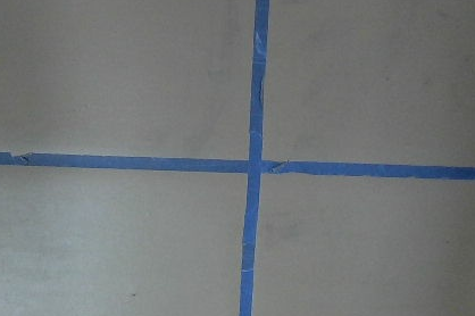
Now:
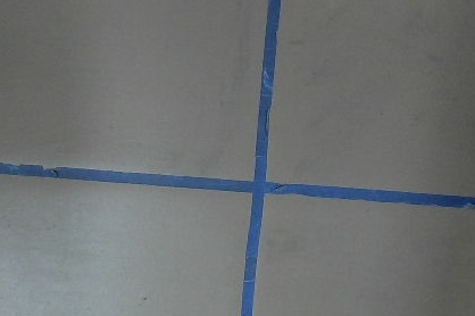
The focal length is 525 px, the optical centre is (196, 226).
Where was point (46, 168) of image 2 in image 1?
[14, 155]
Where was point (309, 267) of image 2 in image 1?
[312, 252]
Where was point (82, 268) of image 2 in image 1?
[61, 265]
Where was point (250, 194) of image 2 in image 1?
[245, 175]
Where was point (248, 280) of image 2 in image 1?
[246, 269]
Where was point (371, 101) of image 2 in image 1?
[375, 66]
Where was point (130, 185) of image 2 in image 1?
[110, 171]
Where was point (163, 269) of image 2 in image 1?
[151, 262]
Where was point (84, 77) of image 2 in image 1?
[52, 50]
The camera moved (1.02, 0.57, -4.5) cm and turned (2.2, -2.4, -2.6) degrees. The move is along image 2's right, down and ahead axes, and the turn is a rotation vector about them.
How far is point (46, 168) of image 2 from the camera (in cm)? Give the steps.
Same point in image 1: (14, 155)
Lens distortion: small
Without the rotation = (14, 155) rotated by (-2.2, 2.4, 2.6) degrees = (42, 169)
Shift in x = 42 - 46 = -4 px, too small to triangulate
Depth: about 46.2 cm
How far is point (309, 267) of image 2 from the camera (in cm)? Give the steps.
Same point in image 1: (312, 252)
Lens distortion: small
Without the rotation = (312, 252) rotated by (-2.2, 2.4, 2.6) degrees = (334, 278)
Shift in x = 334 - 309 = 25 px
Pixels from centre = 334 - 196 = 138 px
Depth = (focal length * move right - pixels from centre * move ahead) / shift = (525 * 1.02 - 138 * (-4.5)) / 25 = (535.5 - (-621)) / 25 = 1156.5 / 25 = 46.3 cm
